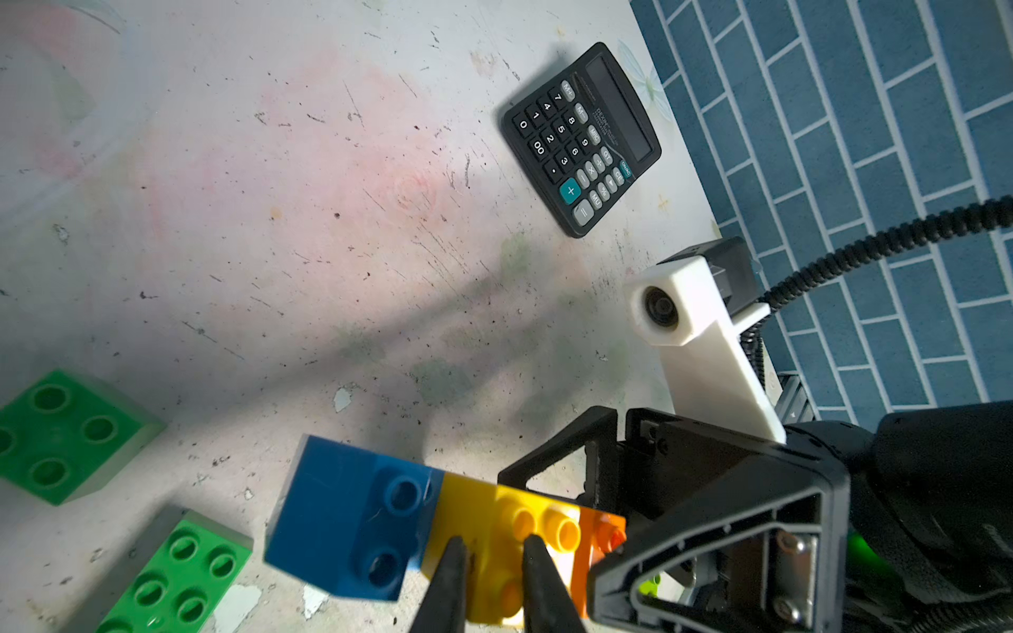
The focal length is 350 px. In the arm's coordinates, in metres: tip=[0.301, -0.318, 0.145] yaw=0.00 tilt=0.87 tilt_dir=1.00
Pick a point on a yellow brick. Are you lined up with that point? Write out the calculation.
Yellow brick: pixel (483, 512)
Where the gripper would land, going straight down: (494, 540)
Gap right in the image ≈ -0.006 m
Gap up in the image ≈ 0.008 m
Image right, in the arm's axes = (cos(yaw), sin(yaw)) = (cos(0.00), sin(0.00)) = (1.000, 0.000)
Image up, in the arm's axes = (-sin(yaw), cos(yaw)) = (0.000, 1.000)
Move = gap right × image right + gap up × image up = -0.006 × (1.000, 0.000) + 0.008 × (0.000, 1.000) = (-0.006, 0.008) m
Goal = tip + move = (0.301, -0.318) + (-0.006, 0.008) = (0.295, -0.310) m
Distance to move = √((-0.006)² + 0.008²) = 0.010 m
Lined up (within 0.02 m)? 0.010 < 0.02, so yes
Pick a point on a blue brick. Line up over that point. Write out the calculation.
Blue brick: pixel (350, 537)
Where the gripper would land, going straight down: (494, 540)
Gap right in the image ≈ -0.035 m
Gap up in the image ≈ 0.003 m
Image right, in the arm's axes = (cos(yaw), sin(yaw)) = (cos(0.00), sin(0.00)) = (1.000, 0.000)
Image up, in the arm's axes = (-sin(yaw), cos(yaw)) = (0.000, 1.000)
Move = gap right × image right + gap up × image up = -0.035 × (1.000, 0.000) + 0.003 × (0.000, 1.000) = (-0.035, 0.003) m
Goal = tip + move = (0.301, -0.318) + (-0.035, 0.003) = (0.266, -0.315) m
Distance to move = √((-0.035)² + 0.003²) = 0.035 m
Lined up before moving (within 0.02 m)? 0.035 ≥ 0.02, so no
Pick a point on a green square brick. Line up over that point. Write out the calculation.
Green square brick: pixel (75, 429)
Where the gripper would land, going straight down: (494, 540)
Gap right in the image ≈ -0.110 m
Gap up in the image ≈ 0.028 m
Image right, in the arm's axes = (cos(yaw), sin(yaw)) = (cos(0.00), sin(0.00)) = (1.000, 0.000)
Image up, in the arm's axes = (-sin(yaw), cos(yaw)) = (0.000, 1.000)
Move = gap right × image right + gap up × image up = -0.110 × (1.000, 0.000) + 0.028 × (0.000, 1.000) = (-0.110, 0.028) m
Goal = tip + move = (0.301, -0.318) + (-0.110, 0.028) = (0.191, -0.290) m
Distance to move = √((-0.110)² + 0.028²) = 0.114 m
Lined up before moving (within 0.02 m)? 0.114 ≥ 0.02, so no
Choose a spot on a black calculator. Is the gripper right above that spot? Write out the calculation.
Black calculator: pixel (578, 133)
Where the gripper would land, going straight down: (494, 540)
Gap right in the image ≈ 0.158 m
Gap up in the image ≈ 0.276 m
Image right, in the arm's axes = (cos(yaw), sin(yaw)) = (cos(0.00), sin(0.00)) = (1.000, 0.000)
Image up, in the arm's axes = (-sin(yaw), cos(yaw)) = (0.000, 1.000)
Move = gap right × image right + gap up × image up = 0.158 × (1.000, 0.000) + 0.276 × (0.000, 1.000) = (0.158, 0.276) m
Goal = tip + move = (0.301, -0.318) + (0.158, 0.276) = (0.459, -0.042) m
Distance to move = √(0.158² + 0.276²) = 0.318 m
Lined up (within 0.02 m)? 0.318 ≥ 0.02, so no
